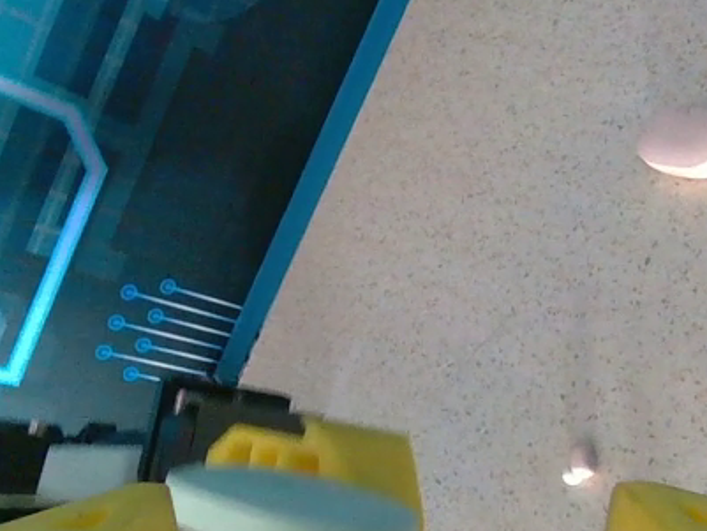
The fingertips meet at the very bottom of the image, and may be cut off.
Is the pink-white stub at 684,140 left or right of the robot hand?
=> right
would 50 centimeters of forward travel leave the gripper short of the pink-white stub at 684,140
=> no
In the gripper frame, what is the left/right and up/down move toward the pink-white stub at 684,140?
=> right 18.4 centimeters; down 4.8 centimeters
